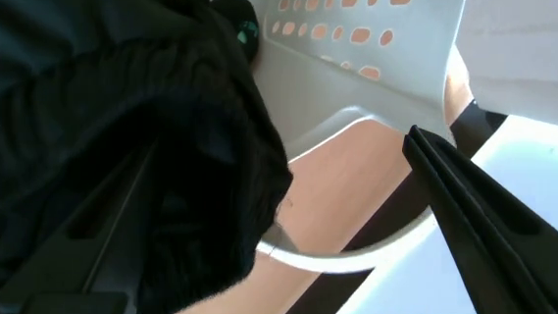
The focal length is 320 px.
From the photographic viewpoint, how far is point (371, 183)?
710mm

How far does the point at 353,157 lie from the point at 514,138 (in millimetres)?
324

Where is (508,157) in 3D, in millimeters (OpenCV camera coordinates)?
(455, 1, 636)

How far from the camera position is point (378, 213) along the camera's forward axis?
751 millimetres

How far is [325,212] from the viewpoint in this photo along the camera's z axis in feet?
2.231

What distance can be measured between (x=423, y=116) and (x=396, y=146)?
1.571 ft

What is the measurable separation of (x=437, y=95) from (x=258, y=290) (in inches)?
23.04

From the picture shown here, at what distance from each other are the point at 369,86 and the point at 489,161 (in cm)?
53.1

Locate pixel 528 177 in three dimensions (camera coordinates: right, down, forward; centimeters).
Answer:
(46.1, 3.7, 59.5)

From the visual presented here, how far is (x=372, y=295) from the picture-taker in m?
0.674

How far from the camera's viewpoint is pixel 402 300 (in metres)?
0.628

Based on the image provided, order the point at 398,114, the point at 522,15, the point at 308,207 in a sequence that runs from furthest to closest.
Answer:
the point at 308,207 → the point at 522,15 → the point at 398,114

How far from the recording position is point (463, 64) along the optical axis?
67.8 cm

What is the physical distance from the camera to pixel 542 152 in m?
0.599

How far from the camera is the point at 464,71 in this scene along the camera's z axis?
2.253 ft

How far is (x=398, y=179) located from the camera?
0.745m

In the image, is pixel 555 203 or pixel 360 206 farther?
pixel 360 206

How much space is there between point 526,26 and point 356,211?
450 mm

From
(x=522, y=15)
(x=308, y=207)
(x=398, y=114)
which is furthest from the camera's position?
(x=308, y=207)

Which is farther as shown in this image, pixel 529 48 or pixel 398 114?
pixel 529 48

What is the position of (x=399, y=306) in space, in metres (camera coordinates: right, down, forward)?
(0.237, 0.293, 0.626)

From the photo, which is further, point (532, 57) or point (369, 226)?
point (369, 226)

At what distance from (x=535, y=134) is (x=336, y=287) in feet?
1.678
